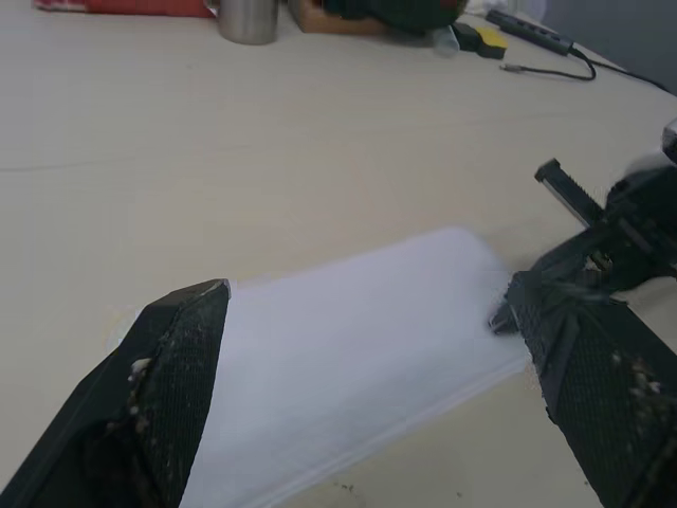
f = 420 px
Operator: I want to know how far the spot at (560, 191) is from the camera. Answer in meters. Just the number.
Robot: 0.25
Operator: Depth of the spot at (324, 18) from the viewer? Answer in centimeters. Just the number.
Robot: 54
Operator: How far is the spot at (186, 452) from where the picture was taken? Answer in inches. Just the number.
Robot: 3
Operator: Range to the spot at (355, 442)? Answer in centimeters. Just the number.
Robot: 19
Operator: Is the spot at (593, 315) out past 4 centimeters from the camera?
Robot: yes
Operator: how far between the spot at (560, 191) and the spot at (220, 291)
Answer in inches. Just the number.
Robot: 9
